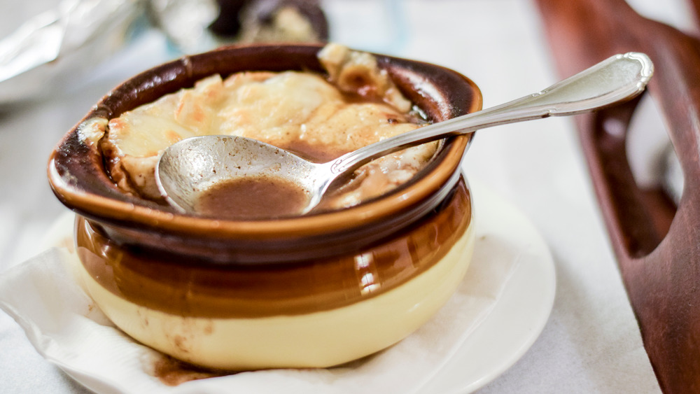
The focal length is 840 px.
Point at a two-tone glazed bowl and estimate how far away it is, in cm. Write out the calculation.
Location: (272, 259)
Edge pixels: (76, 245), (472, 234)
Apparent size = √((472 − 76)² + (245 − 234)²) = 396 px
Real size ≈ 11.5 cm
Depth = focal length × real size / apparent size = 840 × 11.5 / 396 = 24.4 cm
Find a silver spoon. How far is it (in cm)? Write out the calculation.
Location: (316, 178)
Edge pixels: (159, 185), (649, 77)
Apparent size = √((649 − 159)² + (185 − 77)²) = 502 px
Real size ≈ 16.5 cm
Depth = focal length × real size / apparent size = 840 × 16.5 / 502 = 27.6 cm
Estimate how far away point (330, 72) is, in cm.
33.9
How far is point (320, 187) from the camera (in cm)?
27.2
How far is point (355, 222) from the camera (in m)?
0.228
